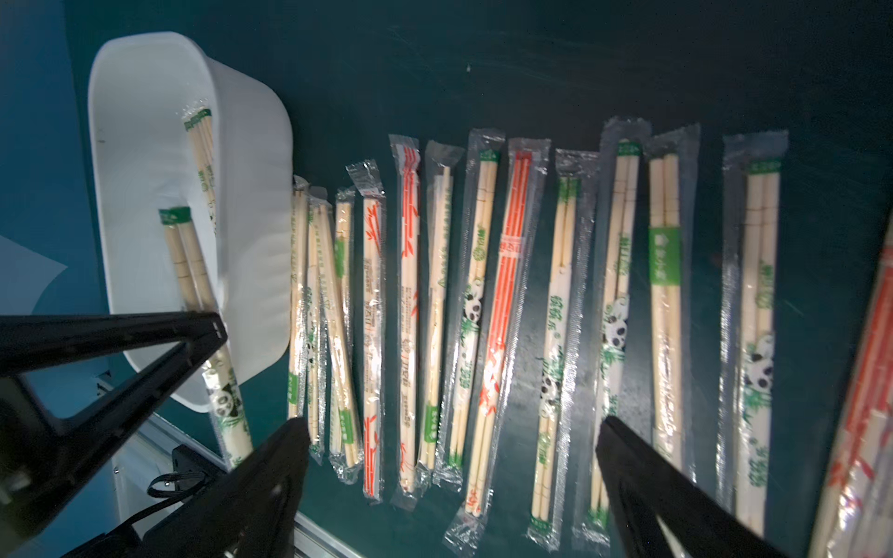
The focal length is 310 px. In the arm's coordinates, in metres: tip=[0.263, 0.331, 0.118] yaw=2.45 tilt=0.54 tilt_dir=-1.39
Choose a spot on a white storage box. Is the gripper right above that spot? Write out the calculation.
White storage box: pixel (153, 72)
Spot straight below the gripper: (520, 335)
Offset right in the picture ≈ -0.286 m
Offset up in the picture ≈ 0.171 m
Picture right, in the arm's axes = (cos(yaw), sin(yaw)) = (cos(2.45), sin(2.45)) = (-0.770, 0.638)
Picture up, in the arm's axes = (-sin(yaw), cos(yaw)) = (-0.638, -0.770)
Move = offset right × picture right + offset up × picture up = -0.286 × (-0.770, 0.638) + 0.171 × (-0.638, -0.770) = (0.111, -0.314) m
Target = tip + move = (0.263, 0.331) + (0.111, -0.314) = (0.374, 0.017) m
Length of the move = √(0.111² + (-0.314)²) = 0.333 m
Lined up (within 0.02 m)? 0.333 ≥ 0.02, so no
